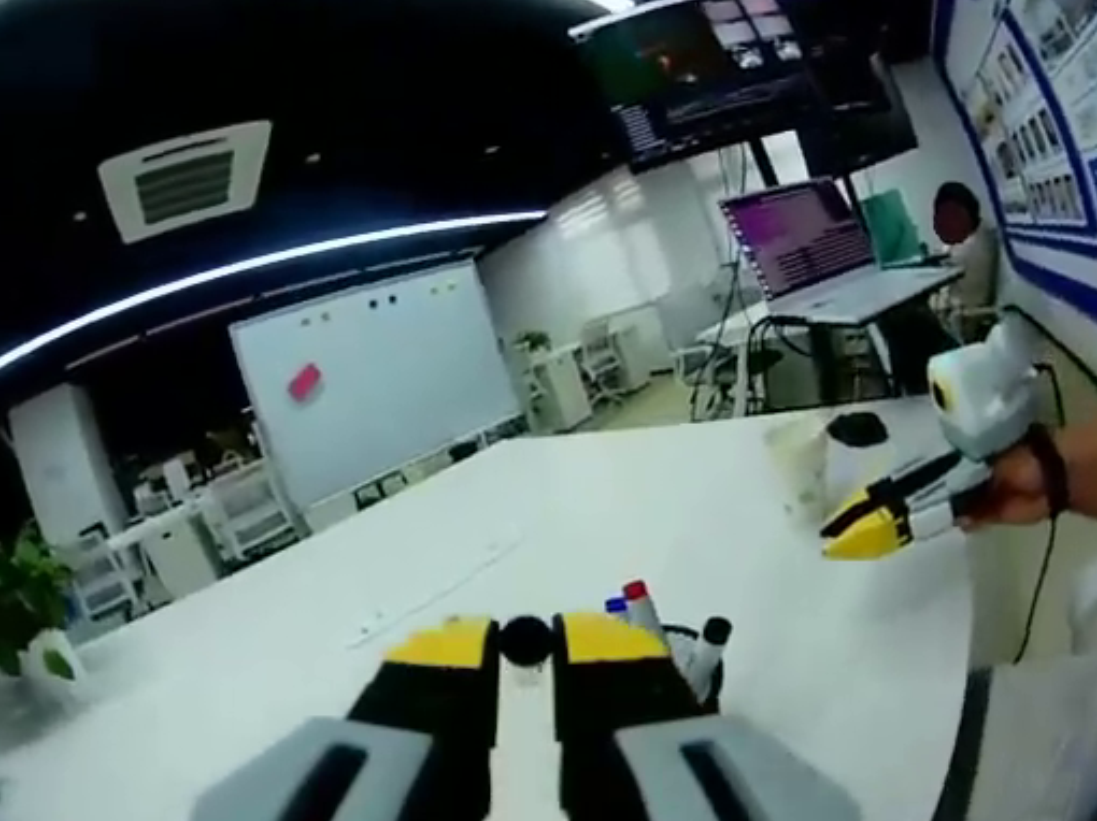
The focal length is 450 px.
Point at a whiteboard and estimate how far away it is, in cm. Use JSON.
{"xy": [405, 355], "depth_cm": 144.5}
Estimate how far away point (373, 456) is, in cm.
134.7
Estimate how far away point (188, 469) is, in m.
4.513
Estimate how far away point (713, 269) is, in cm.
436.4
